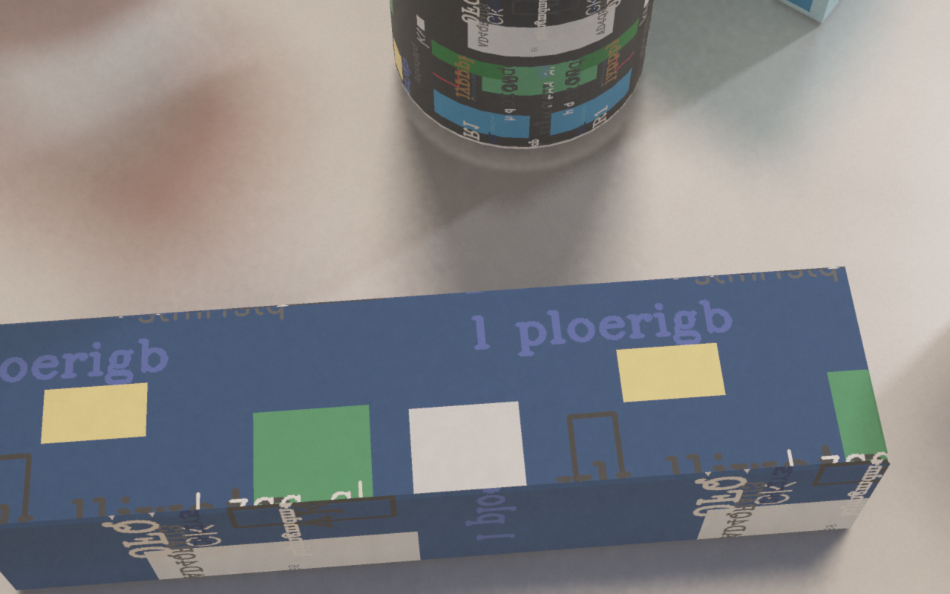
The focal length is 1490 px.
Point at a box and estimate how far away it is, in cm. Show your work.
Location: (433, 427)
Edge pixels: (429, 295), (447, 558)
Apparent size = √((447 - 429)² + (558 - 295)²) = 264 px
Real size ≈ 5.8 cm
Distance = focal length × real size / apparent size = 1490 × 5.8 / 264 = 32.7 cm
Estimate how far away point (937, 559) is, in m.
0.33
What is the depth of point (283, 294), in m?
0.36
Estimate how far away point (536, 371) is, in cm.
30.9
